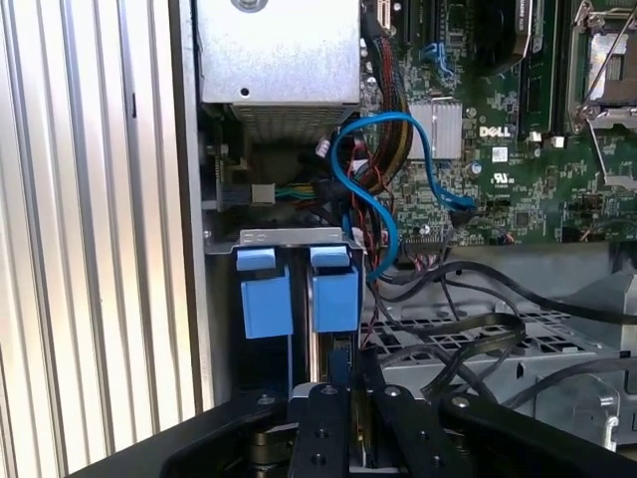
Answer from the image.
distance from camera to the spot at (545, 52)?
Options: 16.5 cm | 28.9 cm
28.9 cm
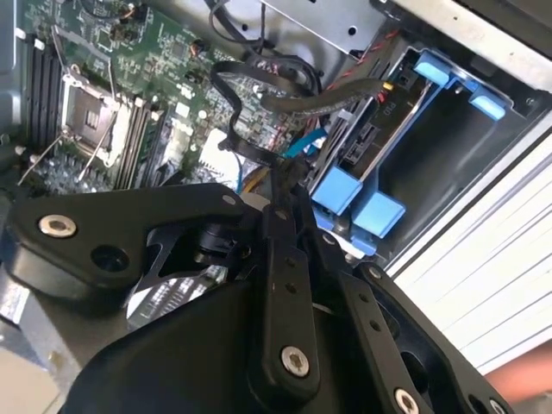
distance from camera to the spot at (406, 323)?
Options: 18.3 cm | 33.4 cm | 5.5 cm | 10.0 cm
10.0 cm
